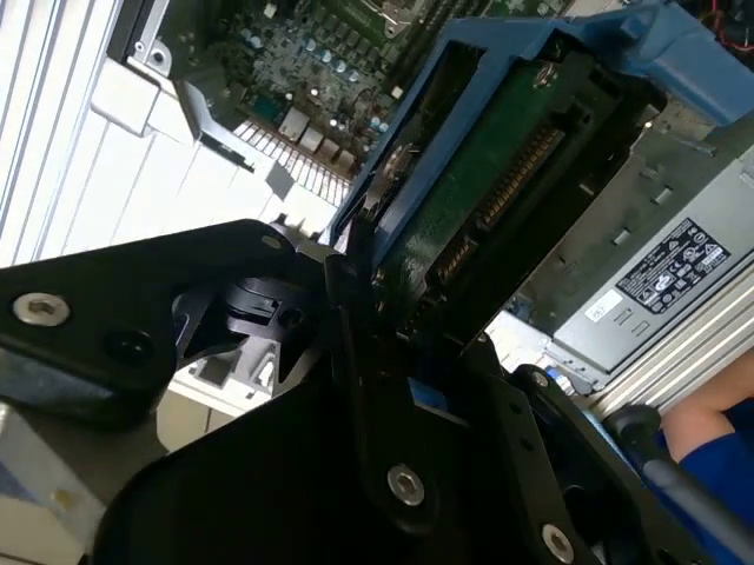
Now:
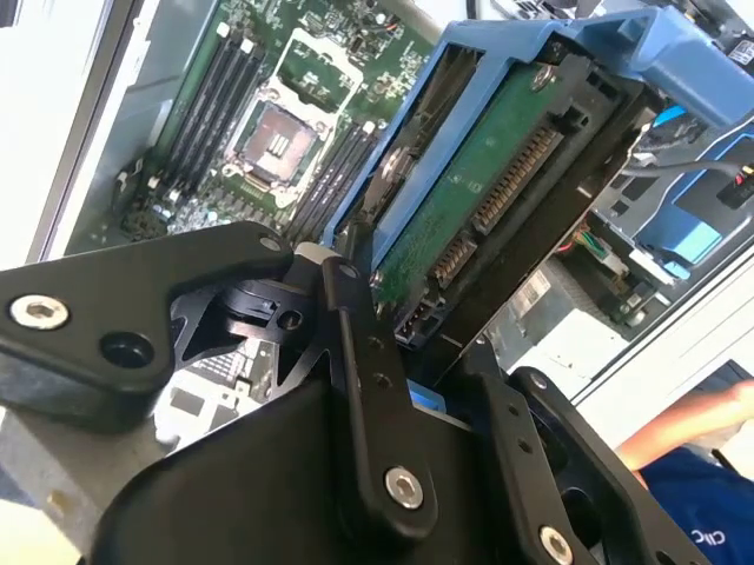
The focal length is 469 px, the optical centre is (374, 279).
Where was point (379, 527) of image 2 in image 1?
on the gripper
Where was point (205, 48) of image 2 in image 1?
out of view
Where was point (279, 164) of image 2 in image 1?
out of view
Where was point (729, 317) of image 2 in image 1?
out of view
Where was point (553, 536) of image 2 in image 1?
on the gripper
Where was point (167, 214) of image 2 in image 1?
[256, 45]
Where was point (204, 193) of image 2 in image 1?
[301, 17]
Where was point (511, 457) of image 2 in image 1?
on the gripper
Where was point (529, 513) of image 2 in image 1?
on the gripper
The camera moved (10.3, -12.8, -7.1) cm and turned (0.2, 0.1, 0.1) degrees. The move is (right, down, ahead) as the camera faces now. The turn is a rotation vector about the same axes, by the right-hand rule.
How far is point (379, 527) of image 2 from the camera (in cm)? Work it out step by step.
Match in image 1: it moves with the camera, so can't triangulate
Estimated depth ≈ 6.1 cm
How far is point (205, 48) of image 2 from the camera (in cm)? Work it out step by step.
Match in image 1: out of view, so can't triangulate
Estimated depth ≈ 38.6 cm
